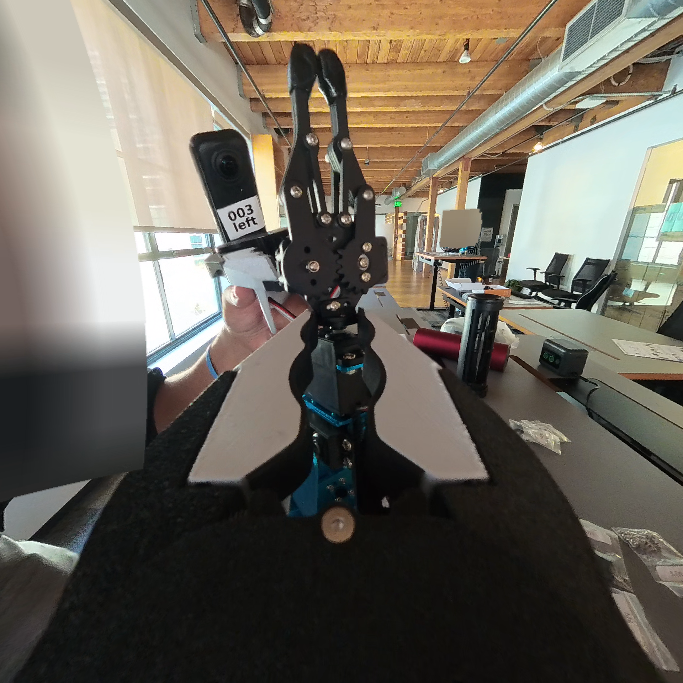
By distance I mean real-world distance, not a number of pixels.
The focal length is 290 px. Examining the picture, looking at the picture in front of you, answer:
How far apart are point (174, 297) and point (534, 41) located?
499.3 cm

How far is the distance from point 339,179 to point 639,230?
19.120 ft

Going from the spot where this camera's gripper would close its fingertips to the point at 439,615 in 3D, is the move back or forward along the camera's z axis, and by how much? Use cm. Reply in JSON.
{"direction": "back", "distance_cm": 11.1}

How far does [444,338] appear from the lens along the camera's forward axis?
662mm

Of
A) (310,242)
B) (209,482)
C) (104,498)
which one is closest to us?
(209,482)

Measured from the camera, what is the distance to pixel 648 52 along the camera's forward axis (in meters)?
2.543

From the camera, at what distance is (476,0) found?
2.590 meters

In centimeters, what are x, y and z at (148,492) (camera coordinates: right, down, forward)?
(-4.1, 3.2, 6.0)

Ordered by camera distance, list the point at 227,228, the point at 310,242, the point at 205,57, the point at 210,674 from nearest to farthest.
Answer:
the point at 210,674, the point at 310,242, the point at 227,228, the point at 205,57

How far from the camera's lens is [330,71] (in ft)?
0.380

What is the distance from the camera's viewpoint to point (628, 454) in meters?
0.382

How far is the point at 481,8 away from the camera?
2608 mm

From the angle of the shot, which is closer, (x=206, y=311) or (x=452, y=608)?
(x=452, y=608)

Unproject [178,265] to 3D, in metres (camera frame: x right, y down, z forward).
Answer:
(-1.771, -0.826, 3.118)

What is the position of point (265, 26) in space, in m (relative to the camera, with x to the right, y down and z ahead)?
(-0.652, -2.721, 2.473)

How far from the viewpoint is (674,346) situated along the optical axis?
63.25 inches

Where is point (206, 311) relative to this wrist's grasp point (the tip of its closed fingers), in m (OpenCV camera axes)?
(-1.745, -0.370, 3.564)

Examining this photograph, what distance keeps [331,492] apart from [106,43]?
305.0cm

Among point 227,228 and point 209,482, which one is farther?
point 227,228

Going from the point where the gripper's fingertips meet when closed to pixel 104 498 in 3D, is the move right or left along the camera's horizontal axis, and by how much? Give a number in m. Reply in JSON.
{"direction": "left", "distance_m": 1.215}

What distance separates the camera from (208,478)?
0.063 m

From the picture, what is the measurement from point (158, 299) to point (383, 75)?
13.030ft

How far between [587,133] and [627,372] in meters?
5.655

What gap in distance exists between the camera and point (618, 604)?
0.721ft

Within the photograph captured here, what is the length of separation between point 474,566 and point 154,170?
3.154 metres

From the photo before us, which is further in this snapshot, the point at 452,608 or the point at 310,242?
the point at 310,242

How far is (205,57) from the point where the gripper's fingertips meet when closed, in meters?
4.164
